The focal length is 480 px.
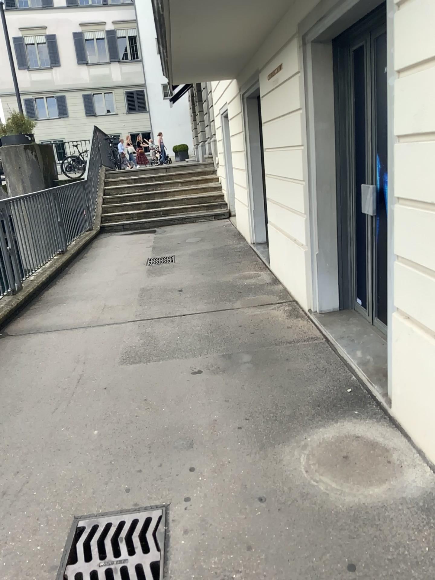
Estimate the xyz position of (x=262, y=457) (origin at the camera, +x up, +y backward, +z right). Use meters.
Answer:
(-0.84, -2.32, 0.22)

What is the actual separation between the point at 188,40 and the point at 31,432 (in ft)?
12.1

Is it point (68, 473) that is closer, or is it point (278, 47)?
point (68, 473)

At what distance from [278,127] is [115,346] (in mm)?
2473

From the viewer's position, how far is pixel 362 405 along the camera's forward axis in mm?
2645

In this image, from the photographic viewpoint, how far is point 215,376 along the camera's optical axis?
320cm

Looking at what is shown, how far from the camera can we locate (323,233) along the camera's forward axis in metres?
3.87

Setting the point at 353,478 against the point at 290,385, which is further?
the point at 290,385

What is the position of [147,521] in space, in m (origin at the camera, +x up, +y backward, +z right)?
(-1.00, -2.03, -0.29)

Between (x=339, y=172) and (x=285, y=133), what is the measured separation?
766 millimetres

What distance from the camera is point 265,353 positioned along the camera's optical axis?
3469mm

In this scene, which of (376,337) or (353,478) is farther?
(376,337)

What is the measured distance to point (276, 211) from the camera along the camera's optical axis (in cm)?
495

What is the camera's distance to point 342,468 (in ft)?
7.08

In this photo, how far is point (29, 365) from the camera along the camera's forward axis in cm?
365

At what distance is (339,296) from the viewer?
4.00 metres

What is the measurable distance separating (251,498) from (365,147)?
246 cm

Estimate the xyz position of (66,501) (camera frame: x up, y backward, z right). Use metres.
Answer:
(-0.97, -2.16, -0.68)

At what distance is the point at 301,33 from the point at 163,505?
127 inches

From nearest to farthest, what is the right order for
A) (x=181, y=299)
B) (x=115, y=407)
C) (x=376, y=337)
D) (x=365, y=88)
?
(x=115, y=407)
(x=365, y=88)
(x=376, y=337)
(x=181, y=299)

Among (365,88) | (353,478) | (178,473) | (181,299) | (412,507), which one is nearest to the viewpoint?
(412,507)

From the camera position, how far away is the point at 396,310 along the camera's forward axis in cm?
236

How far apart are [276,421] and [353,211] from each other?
188 cm
